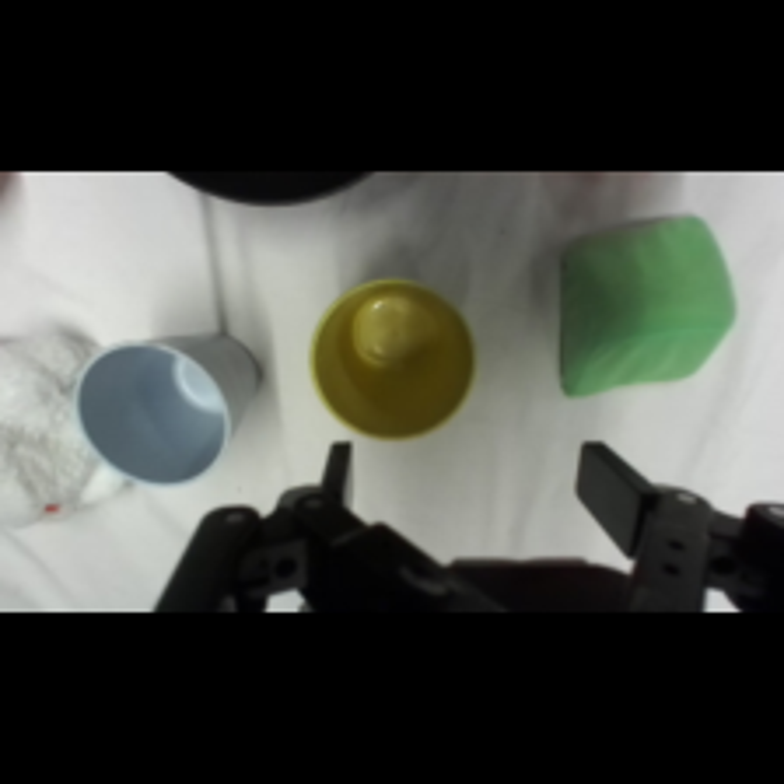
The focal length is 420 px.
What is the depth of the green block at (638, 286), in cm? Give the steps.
Actual span: about 8.7 cm
Edge pixels: (629, 230), (655, 378)
Span in the image = sqrt((655 - 629)^2 + (378 - 230)^2) = 150 px
Distance = focal length * actual span / span in the image = 420 * 8.7 / 150 = 24.4 cm
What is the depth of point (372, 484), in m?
0.313
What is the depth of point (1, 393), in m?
0.241
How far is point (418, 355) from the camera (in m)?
0.275
